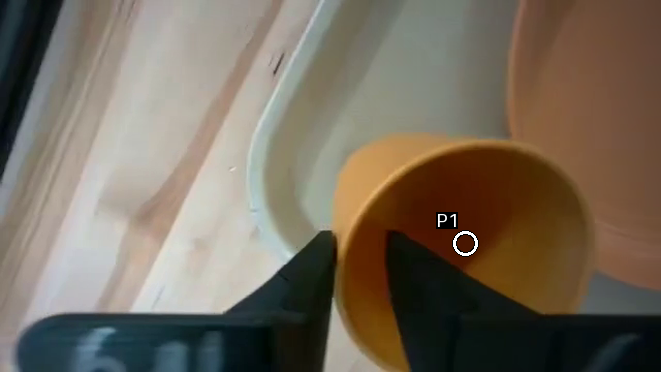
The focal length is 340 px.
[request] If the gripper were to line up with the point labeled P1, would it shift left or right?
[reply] right
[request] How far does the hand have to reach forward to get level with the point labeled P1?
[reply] around 29 millimeters
